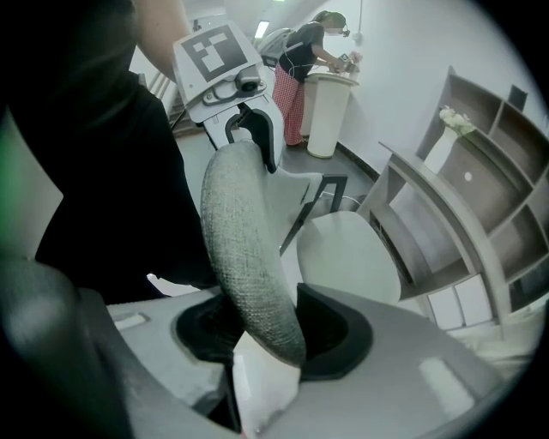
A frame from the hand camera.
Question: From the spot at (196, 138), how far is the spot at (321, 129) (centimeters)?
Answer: Approx. 187.7 cm

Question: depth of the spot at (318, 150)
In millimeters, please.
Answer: Approx. 1175 mm

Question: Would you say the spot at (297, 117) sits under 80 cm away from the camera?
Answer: No

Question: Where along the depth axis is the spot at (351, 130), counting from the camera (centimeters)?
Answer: Approx. 112.6 cm

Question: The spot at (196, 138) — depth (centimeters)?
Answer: Approx. 169.3 cm

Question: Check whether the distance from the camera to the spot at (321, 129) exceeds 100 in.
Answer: No

